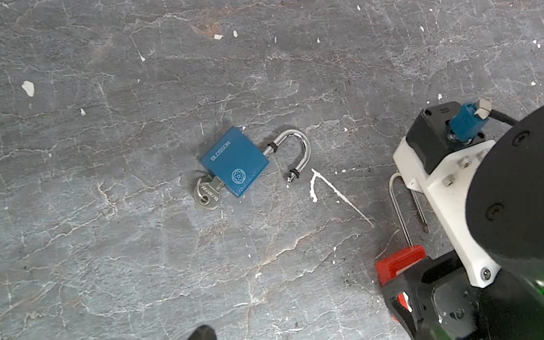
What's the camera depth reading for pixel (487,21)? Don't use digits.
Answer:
Thirty-four centimetres.
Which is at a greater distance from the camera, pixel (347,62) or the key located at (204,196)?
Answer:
Pixel (347,62).
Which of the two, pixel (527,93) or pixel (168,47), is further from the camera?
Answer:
Pixel (527,93).
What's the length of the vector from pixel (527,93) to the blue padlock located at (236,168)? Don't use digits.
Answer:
Thirty-four centimetres.
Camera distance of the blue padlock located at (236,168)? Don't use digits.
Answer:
Twenty-five centimetres.
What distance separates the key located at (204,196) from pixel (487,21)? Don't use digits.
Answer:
Thirty-five centimetres.
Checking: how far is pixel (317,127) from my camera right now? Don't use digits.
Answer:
Twenty-eight centimetres.
